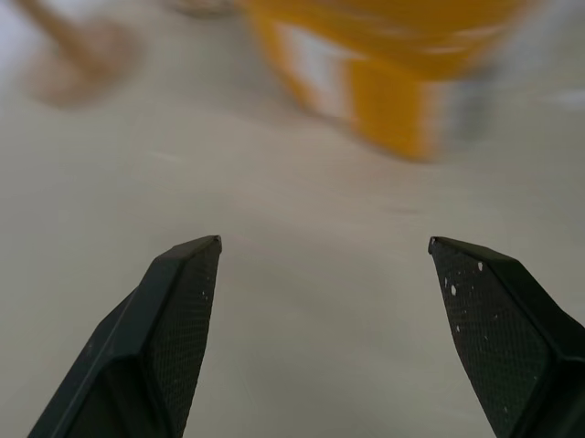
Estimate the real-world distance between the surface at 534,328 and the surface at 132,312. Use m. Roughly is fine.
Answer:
0.07 m
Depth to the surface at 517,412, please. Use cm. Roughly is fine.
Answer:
6 cm
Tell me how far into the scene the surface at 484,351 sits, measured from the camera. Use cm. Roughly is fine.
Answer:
7 cm
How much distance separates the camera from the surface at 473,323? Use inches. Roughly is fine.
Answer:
3 in
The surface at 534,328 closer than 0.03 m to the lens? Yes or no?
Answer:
no
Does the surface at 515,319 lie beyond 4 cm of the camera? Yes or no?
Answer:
yes
